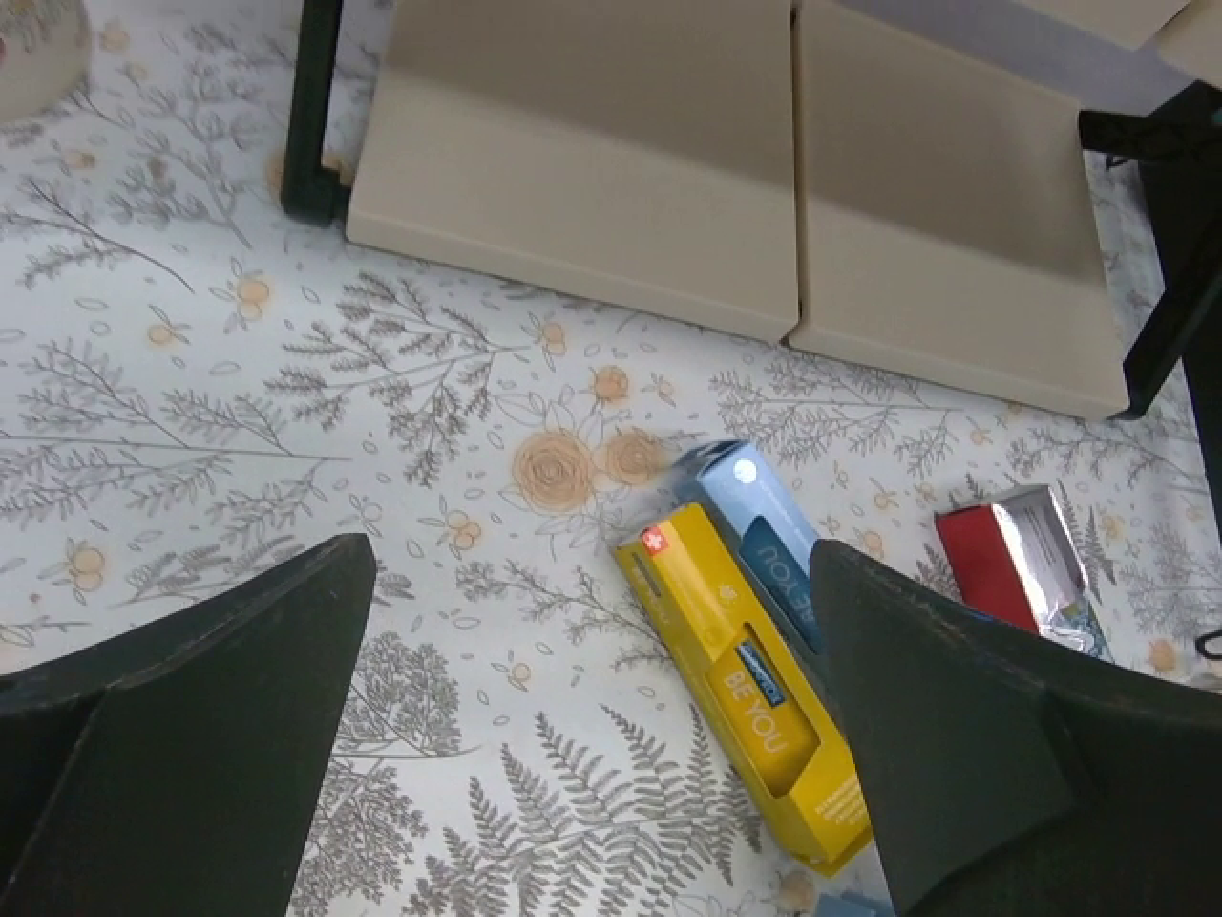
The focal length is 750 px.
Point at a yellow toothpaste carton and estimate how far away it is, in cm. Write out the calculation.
Location: (787, 749)
Opposite edges: (656, 524), (850, 858)
Size in pixels = √((850 - 656)² + (858 - 524)²) = 386 px
True size ≈ 16.4 cm
Distance from the camera = focal length · true size / size in pixels = 750 · 16.4 / 386 = 31.9 cm
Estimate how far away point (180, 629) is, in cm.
9.4
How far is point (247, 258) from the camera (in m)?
0.336
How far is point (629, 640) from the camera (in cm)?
34.3
